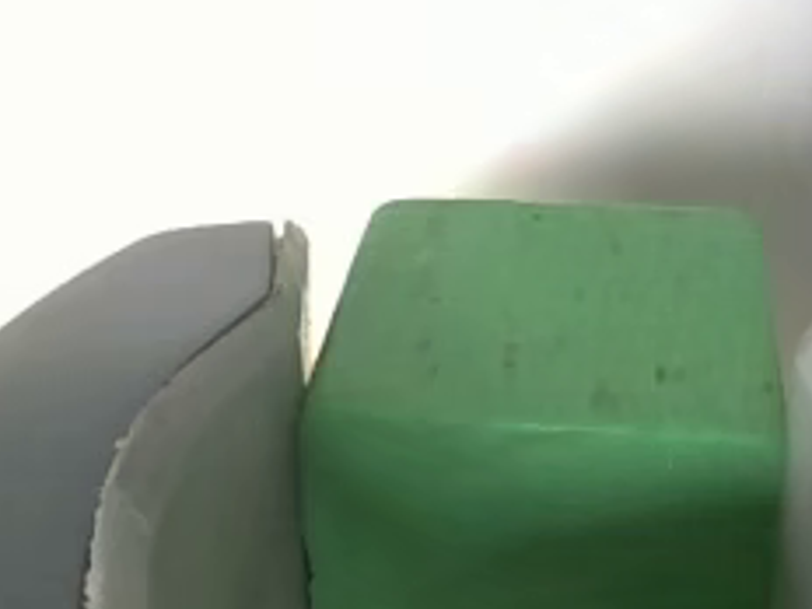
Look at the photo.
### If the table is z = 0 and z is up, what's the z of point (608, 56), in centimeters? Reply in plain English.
Point (608, 56) is 0.0 cm above the table.

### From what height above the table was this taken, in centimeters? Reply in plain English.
The camera is 21.0 cm above the table.

